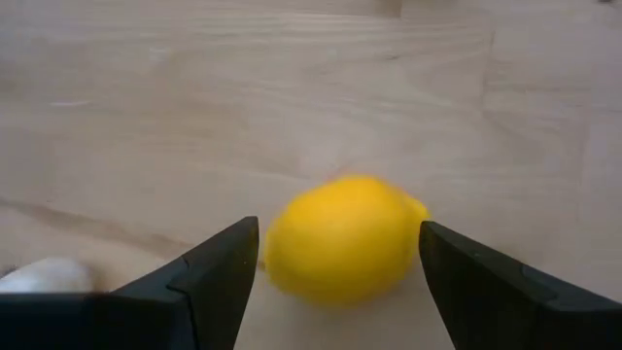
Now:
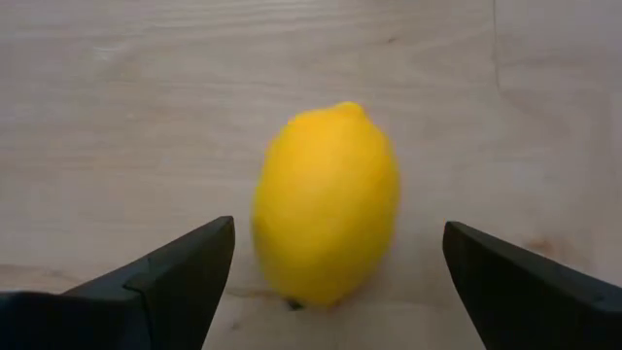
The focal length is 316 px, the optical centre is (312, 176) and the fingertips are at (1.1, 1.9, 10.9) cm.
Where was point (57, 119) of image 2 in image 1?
[117, 106]
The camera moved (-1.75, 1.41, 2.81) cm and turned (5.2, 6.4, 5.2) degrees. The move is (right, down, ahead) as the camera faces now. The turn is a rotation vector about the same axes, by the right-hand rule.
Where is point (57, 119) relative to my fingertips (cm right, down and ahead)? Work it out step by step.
Same point in image 1: (117, 106)
Lens distortion: small
Corrected for the turn = (117, 106) rotated by (-5.2, -6.4, -5.2) degrees = (63, 152)
Parallax in y = 152 - 119 = 33 px
Pixels from centre = 152 - 176 = -24 px
Depth = (focal length * move down - pixels from centre * move ahead) / parallax = (316 * 1.41 - (-24) * 2.81) / 33 = (445.56 - (-67.44)) / 33 = 513 / 33 = 15.5 cm
Right of the camera ≈ -12.7 cm
Down from the camera ≈ -2.9 cm
Offset = (right, down, depth) - fingertips = (-12.7, -2.9, 15.5) - (1.1, 1.9, 10.9) = (-13.8, -4.8, 4.6) cm
Is that point where the fingertips would close? no
